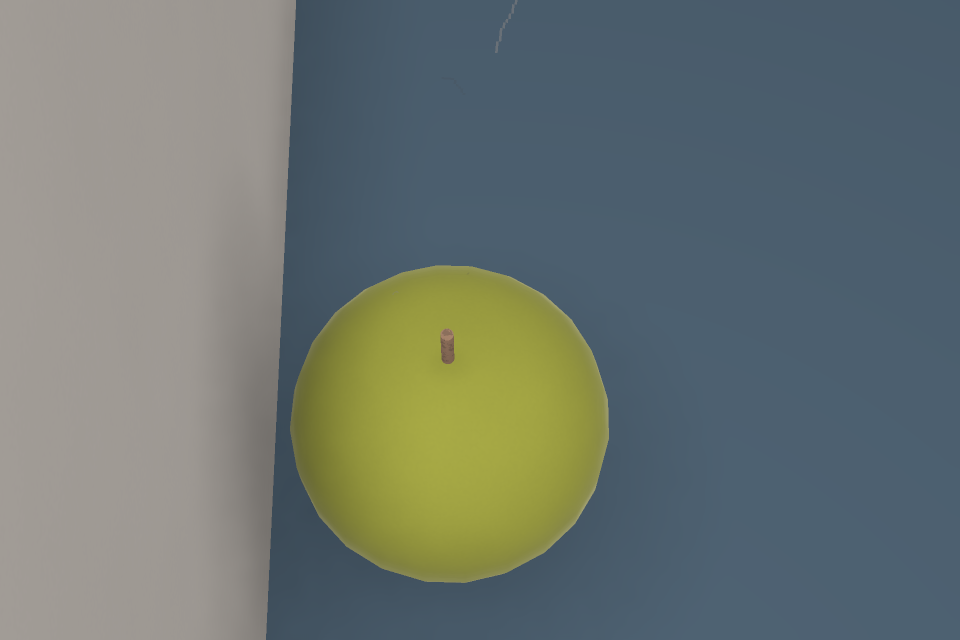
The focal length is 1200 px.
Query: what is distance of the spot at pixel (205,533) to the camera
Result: In this image, the depth of the spot at pixel (205,533) is roughly 20.8 cm.
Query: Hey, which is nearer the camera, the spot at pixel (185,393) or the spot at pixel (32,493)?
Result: Between the spot at pixel (185,393) and the spot at pixel (32,493), the one more in the foreground is the spot at pixel (32,493).
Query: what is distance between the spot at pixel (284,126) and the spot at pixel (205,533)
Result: Measured point to point, the spot at pixel (284,126) and the spot at pixel (205,533) are 14.7 cm apart.
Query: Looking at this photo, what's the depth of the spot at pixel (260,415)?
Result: The spot at pixel (260,415) sits 27.1 cm from the camera.
